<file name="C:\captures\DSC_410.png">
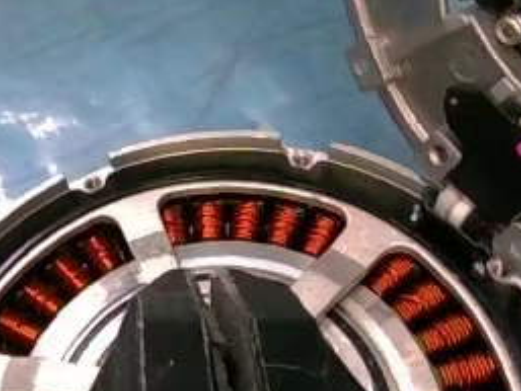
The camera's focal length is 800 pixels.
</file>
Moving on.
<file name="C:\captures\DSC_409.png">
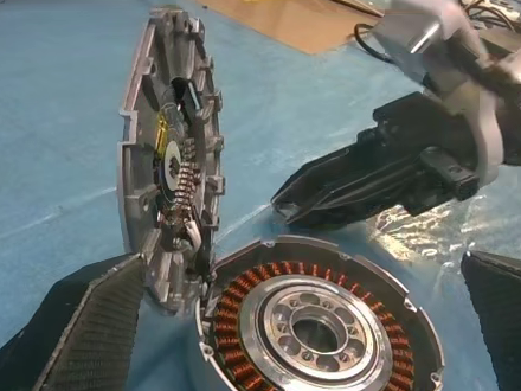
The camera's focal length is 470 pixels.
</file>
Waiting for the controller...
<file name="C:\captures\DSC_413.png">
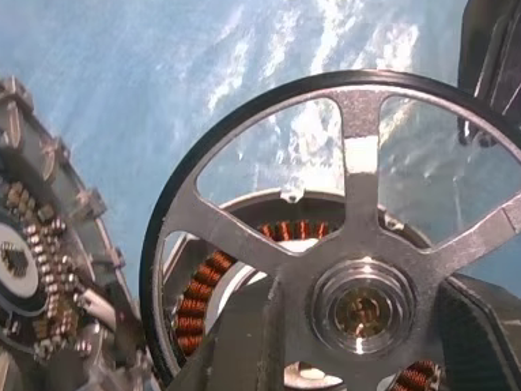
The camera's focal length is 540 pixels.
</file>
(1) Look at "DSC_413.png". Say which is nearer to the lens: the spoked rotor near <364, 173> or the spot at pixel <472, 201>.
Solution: the spoked rotor near <364, 173>
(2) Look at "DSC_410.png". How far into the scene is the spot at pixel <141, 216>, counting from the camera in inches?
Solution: 4.7 inches
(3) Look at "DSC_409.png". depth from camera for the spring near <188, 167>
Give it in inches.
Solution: 6.4 inches
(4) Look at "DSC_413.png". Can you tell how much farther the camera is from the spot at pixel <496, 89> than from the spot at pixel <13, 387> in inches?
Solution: 2.1 inches
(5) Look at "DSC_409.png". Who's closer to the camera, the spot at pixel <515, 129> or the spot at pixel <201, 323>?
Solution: the spot at pixel <201, 323>
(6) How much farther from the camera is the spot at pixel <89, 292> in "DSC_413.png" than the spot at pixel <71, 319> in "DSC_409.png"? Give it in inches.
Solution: 2.5 inches
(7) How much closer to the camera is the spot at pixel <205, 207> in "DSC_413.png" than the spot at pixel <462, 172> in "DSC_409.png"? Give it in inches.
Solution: 5.1 inches
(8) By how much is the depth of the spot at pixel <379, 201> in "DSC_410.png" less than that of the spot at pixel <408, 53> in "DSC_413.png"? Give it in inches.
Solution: 7.0 inches
